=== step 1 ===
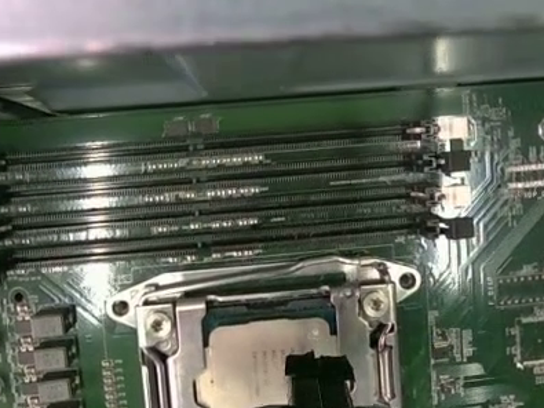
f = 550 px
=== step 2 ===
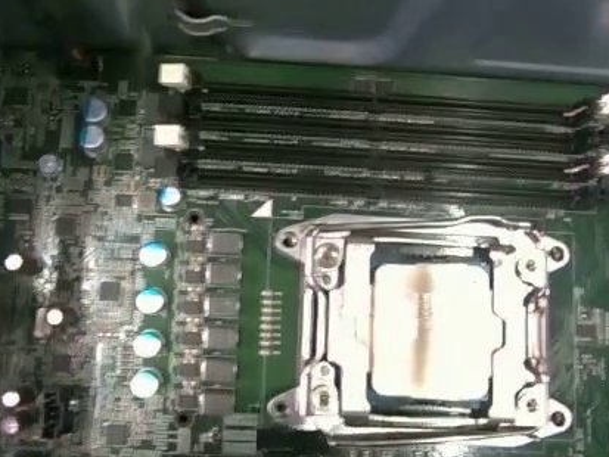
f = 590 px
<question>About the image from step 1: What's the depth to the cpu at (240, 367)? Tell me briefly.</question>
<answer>The cpu at (240, 367) is at a depth of 17.9 cm.</answer>
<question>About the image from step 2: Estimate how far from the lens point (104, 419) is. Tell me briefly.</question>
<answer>Point (104, 419) appears at a camera distance of 18.8 cm.</answer>
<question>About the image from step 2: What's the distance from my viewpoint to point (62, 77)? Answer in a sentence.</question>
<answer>The distance from the camera to point (62, 77) comes out to 19.9 cm.</answer>
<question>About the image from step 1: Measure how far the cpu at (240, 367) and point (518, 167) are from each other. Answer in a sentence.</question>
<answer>Measured in 3D, the distance from the cpu at (240, 367) to point (518, 167) is 11.5 cm.</answer>
